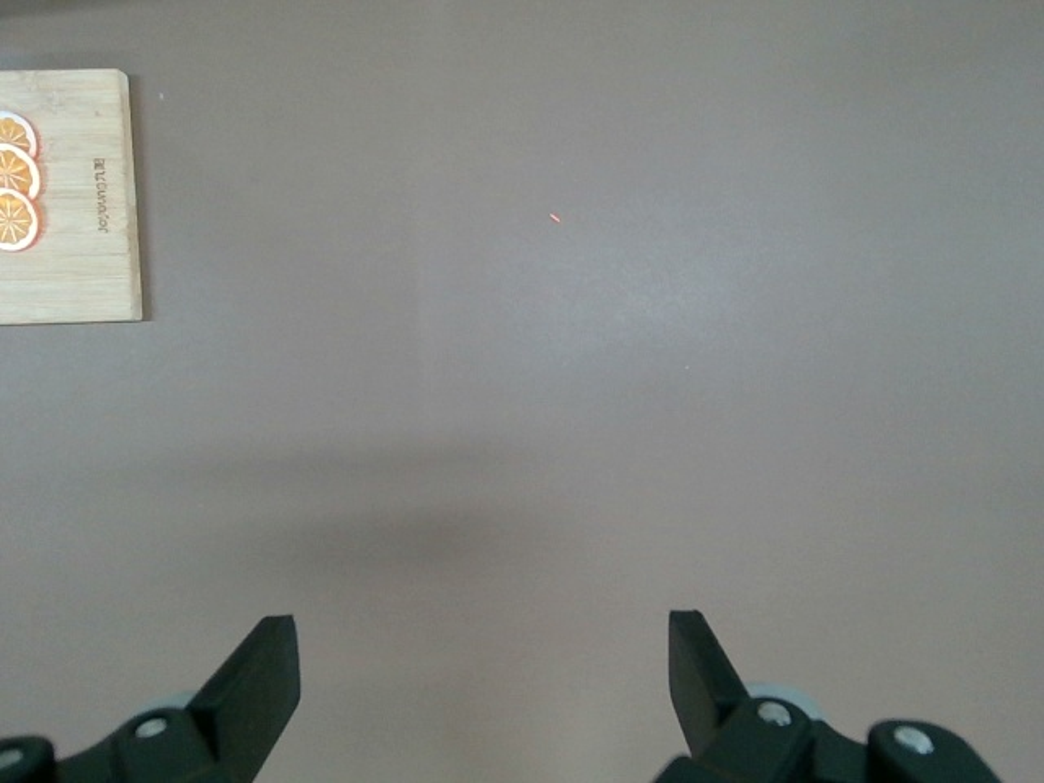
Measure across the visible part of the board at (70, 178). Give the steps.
Physical span ≈ 23.7 cm
Edges: (70, 70), (70, 322)
Span in pixels = 322 - 70 = 252 px
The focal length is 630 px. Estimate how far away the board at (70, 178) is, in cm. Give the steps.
Distance from the camera = focal length × physical span / span in pixels = 630 × 23.7 / 252 = 59.2 cm
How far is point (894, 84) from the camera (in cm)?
60.2
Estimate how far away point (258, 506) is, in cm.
63.8
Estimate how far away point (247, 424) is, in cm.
63.3
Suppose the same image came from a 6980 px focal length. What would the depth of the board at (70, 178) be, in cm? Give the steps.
Distance from the camera = focal length × physical span / span in pixels = 6980 × 23.7 / 252 = 656.5 cm
